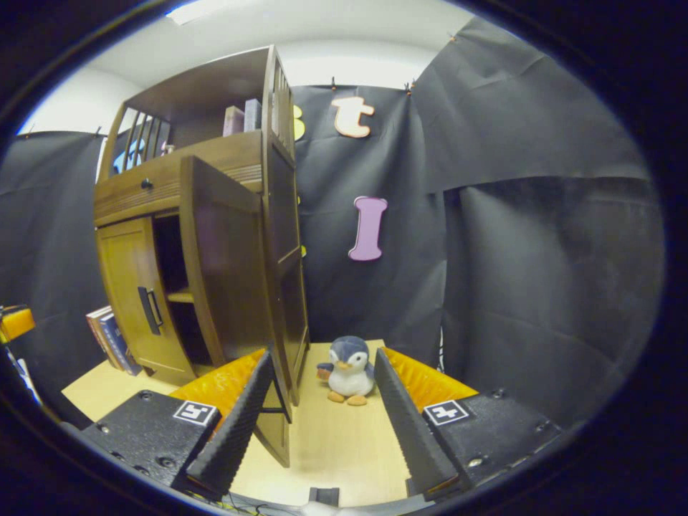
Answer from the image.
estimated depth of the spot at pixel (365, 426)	0.399 m
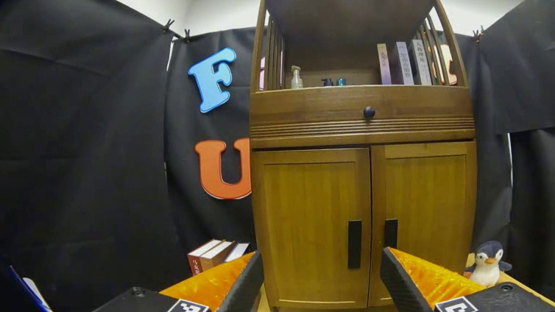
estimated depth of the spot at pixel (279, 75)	0.762 m
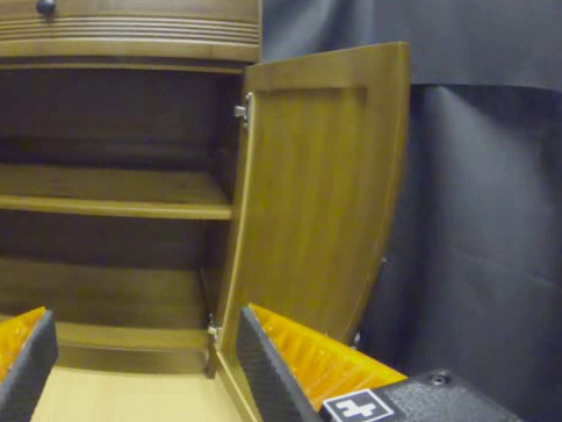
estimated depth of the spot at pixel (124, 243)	0.824 m
